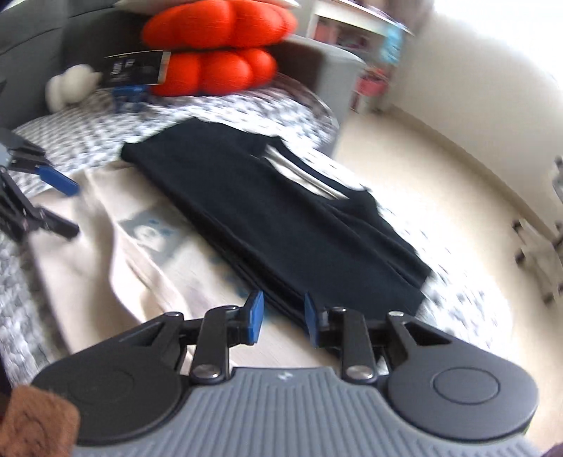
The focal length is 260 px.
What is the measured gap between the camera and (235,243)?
0.747 feet

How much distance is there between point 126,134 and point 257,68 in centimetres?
32.7

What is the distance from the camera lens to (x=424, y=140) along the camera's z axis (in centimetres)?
161.1

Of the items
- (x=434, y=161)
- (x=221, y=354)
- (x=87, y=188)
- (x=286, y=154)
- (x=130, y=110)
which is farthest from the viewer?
(x=434, y=161)

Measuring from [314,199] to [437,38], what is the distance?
195.6cm

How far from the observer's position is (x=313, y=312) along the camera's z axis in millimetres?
106

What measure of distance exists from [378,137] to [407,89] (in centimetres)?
64.3

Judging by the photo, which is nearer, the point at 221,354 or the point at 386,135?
the point at 221,354

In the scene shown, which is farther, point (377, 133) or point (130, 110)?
point (377, 133)

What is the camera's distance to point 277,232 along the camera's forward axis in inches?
9.76

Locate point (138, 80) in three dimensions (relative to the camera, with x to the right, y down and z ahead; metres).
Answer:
(-0.291, -0.309, 0.402)

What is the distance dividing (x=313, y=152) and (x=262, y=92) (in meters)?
0.269

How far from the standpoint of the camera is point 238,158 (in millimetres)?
313

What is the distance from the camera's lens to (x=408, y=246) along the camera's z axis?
263 mm

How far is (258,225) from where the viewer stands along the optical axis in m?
0.251

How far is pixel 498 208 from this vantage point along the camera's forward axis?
4.080 ft

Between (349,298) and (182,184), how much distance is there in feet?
0.674

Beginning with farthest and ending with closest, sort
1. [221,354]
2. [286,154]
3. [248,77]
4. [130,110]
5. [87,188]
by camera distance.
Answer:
[248,77]
[130,110]
[286,154]
[87,188]
[221,354]

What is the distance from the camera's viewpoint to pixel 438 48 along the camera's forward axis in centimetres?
125.4

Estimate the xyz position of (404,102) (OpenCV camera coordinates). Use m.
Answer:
(0.941, -1.016, 1.681)

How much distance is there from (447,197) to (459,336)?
1.215m

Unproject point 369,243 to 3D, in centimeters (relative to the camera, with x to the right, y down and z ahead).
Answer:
(8.9, 1.0, 25.6)

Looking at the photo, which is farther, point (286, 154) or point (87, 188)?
point (286, 154)
